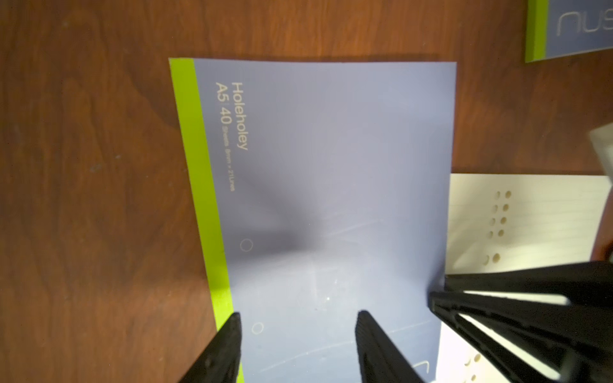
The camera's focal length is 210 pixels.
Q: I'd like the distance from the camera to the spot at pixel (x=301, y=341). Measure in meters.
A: 0.138 m
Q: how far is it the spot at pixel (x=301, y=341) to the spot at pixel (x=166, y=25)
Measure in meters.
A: 0.172 m
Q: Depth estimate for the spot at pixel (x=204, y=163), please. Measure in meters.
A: 0.104 m
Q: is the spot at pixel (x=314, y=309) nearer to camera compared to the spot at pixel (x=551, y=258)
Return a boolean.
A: true
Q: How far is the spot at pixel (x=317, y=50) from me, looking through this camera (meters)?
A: 0.111 m
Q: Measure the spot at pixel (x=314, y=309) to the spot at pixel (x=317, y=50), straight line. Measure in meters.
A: 0.140 m
